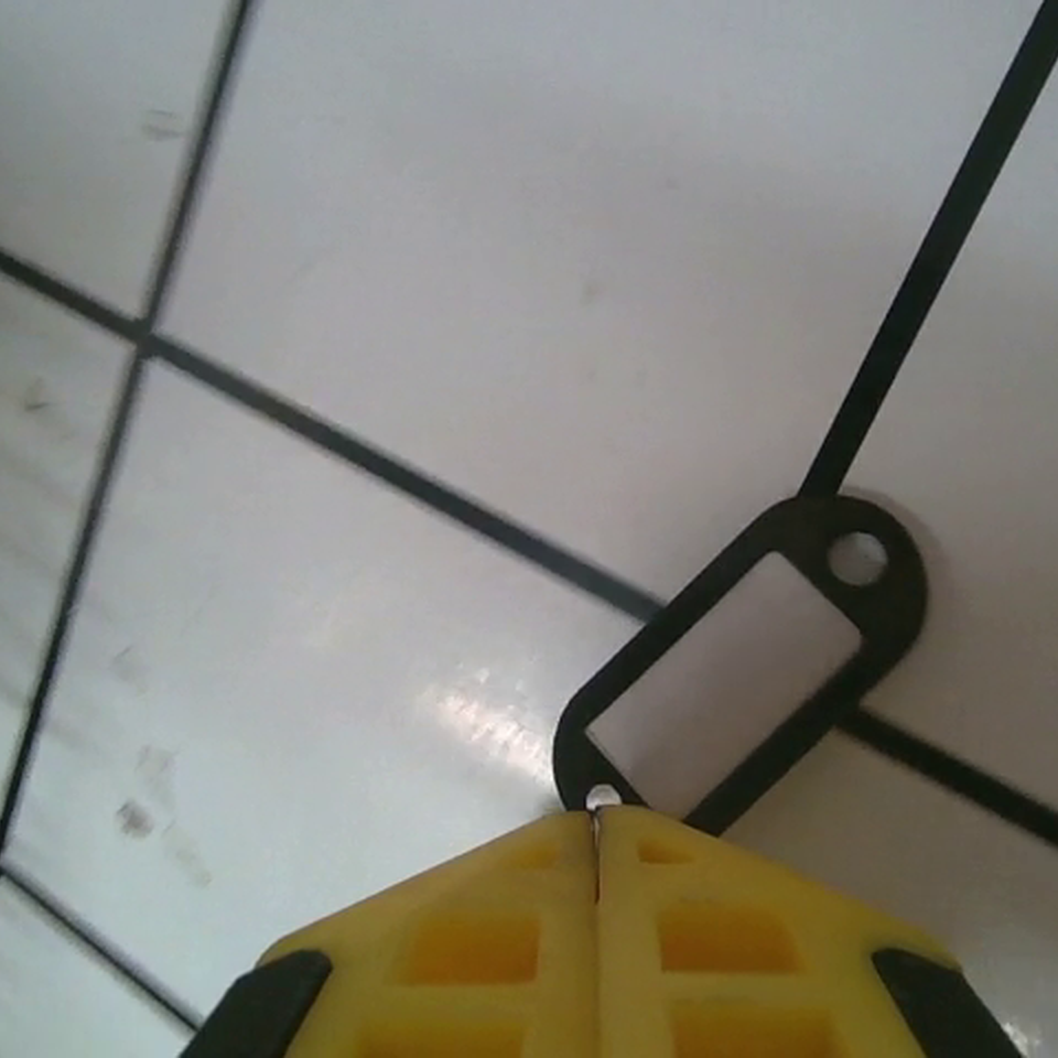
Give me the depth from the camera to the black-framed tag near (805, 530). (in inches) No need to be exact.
It's roughly 4 in from the lens.

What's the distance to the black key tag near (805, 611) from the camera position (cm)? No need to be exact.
10 cm from the camera.

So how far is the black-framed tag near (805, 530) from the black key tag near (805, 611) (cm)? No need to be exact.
It's about 1 cm.

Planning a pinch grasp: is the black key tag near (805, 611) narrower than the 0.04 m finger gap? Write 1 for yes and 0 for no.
1

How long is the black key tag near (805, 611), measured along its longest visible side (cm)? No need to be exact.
I make the black key tag near (805, 611) about 5 cm.

